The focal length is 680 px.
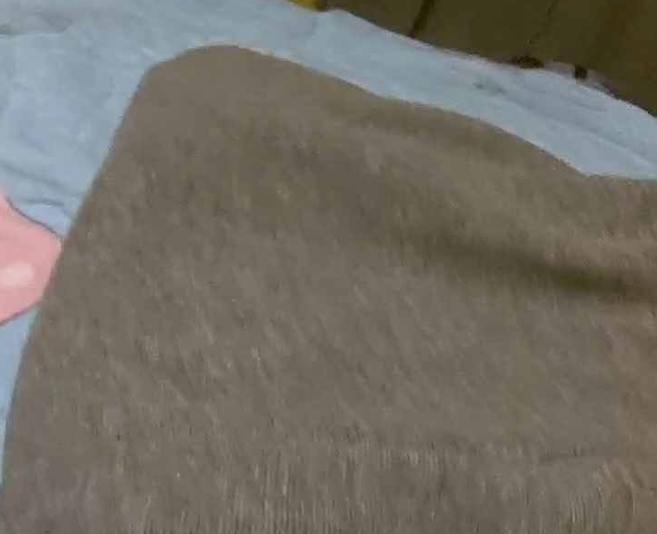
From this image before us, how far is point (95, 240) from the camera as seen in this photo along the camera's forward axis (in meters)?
0.214

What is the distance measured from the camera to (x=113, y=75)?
0.396m

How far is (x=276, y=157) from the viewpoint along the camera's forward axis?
25.2cm

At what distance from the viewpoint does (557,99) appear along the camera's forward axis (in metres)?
0.570

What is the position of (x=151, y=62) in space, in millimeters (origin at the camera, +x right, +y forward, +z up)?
(-110, 418, 135)

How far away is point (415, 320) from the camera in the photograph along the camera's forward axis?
22.6 centimetres

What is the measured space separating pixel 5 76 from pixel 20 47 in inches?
1.80

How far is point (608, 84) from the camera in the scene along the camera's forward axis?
4.224ft

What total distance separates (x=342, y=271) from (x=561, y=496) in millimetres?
106

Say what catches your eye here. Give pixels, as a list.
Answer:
- grey pants (376, 369)

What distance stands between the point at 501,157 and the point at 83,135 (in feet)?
0.689

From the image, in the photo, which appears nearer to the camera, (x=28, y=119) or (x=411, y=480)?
(x=411, y=480)

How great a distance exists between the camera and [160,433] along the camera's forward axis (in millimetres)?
158

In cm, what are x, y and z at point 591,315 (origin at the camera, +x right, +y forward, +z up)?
(10.1, 24.8, -1.5)

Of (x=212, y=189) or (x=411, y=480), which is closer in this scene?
(x=411, y=480)

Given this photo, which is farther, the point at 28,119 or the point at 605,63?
the point at 605,63

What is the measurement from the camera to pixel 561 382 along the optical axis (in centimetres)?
22.1

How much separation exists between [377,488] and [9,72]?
1.146 ft
